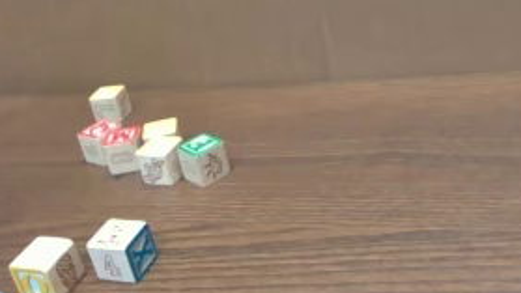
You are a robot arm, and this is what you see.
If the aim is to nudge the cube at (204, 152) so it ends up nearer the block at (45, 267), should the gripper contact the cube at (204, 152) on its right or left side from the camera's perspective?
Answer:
Right
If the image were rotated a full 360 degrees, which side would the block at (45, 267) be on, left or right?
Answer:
Left
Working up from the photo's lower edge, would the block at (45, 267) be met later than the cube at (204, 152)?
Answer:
No
